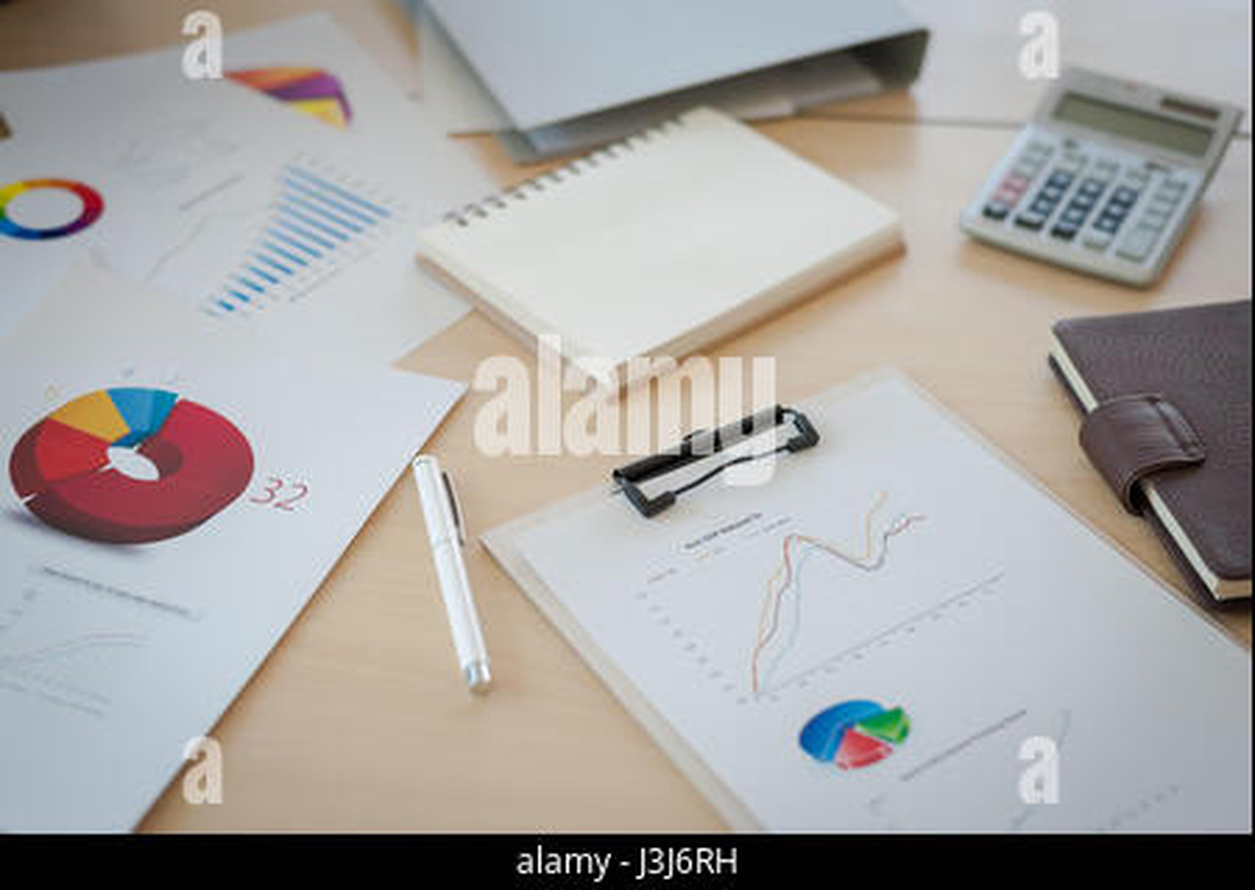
From the notebook spiral binding seen at (x=561, y=174) to the black binder clip seen at (x=706, y=450) it is 9.2 inches.
The estimated depth of the spiral notebook seen at (x=656, y=244) from the camera is 38.9 inches.
In the real scene, the spiral notebook seen at (x=656, y=244) and the white pen seen at (x=453, y=567) are separated by 9.7 inches, point to point.
From where the picture was taken, the calculator seen at (x=1105, y=177) is about 40.1 inches away.
From the viewpoint of this photo, the white pen seen at (x=453, y=567) is 33.0 inches away.
The estimated distance from point (x=759, y=341) to the calculator seen at (x=1105, y=177) is 9.1 inches.
Straight-line distance, point (x=729, y=612) to point (x=548, y=383): 7.2 inches.
Depth comparison of the black binder clip seen at (x=706, y=450) and the notebook spiral binding seen at (x=561, y=174): the farther is the notebook spiral binding.
